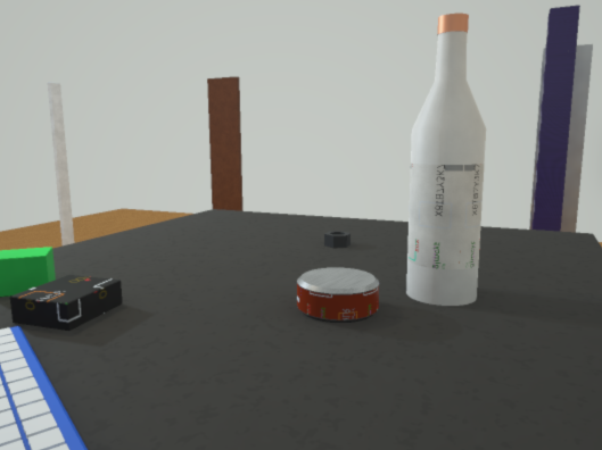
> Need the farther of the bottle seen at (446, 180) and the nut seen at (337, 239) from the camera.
nut
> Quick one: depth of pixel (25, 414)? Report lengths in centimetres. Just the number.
29.2
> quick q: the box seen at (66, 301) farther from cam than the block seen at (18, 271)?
no
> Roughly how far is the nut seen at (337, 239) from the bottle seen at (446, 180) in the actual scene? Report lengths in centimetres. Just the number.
31.2
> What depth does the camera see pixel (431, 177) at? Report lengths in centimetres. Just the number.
51.5
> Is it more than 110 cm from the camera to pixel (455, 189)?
no
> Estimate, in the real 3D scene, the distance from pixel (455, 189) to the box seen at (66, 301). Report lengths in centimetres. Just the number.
40.1
